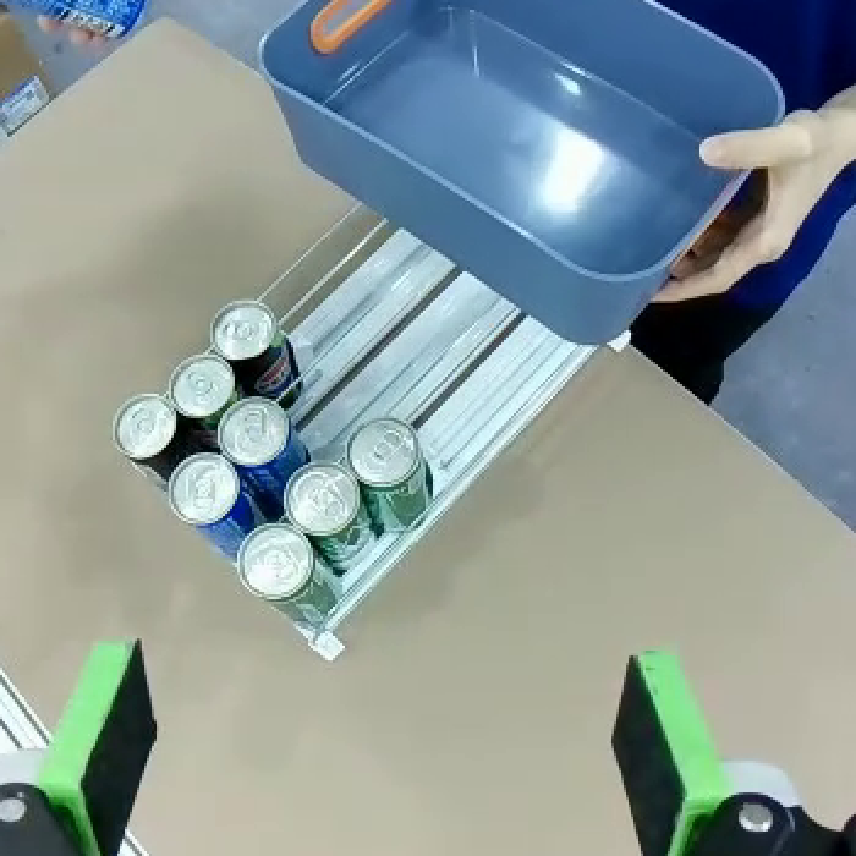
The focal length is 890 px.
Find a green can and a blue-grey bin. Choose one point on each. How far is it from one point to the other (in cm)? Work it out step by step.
Green can: pixel (390, 468), depth: about 60.1 cm
Blue-grey bin: pixel (483, 89), depth: about 59.4 cm
Difference in the image plane: about 27.3 cm
Depth difference = 60.1 - 59.4 = 0.7 cm
Straight-line distance = sqrt(difference in the image plane^2 + depth difference^2) = sqrt(27.3^2 + 0.7^2) = 27.3 cm
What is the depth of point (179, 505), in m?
0.610
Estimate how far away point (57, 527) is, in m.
0.768
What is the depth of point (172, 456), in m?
0.661
